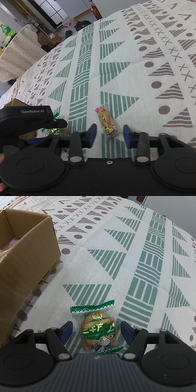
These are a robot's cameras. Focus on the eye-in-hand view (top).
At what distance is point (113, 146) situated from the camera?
0.159 metres

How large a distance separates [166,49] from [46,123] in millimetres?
246

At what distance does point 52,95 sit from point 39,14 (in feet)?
10.639

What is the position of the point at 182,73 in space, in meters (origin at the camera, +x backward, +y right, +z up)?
(-0.148, 0.139, 0.043)

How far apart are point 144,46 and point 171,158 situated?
22.7cm

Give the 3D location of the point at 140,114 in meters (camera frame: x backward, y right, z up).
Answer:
(-0.159, 0.063, -0.024)

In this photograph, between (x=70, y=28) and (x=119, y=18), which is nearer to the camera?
(x=119, y=18)

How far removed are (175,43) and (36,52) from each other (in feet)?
3.124

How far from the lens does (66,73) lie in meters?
0.327

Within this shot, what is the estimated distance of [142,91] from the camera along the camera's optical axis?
17.5 centimetres

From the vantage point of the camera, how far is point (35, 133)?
28.0cm

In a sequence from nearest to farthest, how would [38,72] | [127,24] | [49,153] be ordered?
[49,153], [127,24], [38,72]

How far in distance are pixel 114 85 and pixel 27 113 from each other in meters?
0.155

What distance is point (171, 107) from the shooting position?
0.138m

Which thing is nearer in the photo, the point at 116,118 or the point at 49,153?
the point at 49,153

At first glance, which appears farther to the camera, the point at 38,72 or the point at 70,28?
the point at 70,28

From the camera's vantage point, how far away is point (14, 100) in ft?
0.788

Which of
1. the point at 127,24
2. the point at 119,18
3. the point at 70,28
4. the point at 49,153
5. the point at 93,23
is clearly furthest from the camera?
the point at 70,28

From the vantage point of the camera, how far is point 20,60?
72.4 centimetres

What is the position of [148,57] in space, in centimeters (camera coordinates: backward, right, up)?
(-19.6, 9.6, 7.9)

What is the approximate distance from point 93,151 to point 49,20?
11.259ft

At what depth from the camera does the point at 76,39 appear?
0.417m

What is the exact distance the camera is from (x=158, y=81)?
167mm
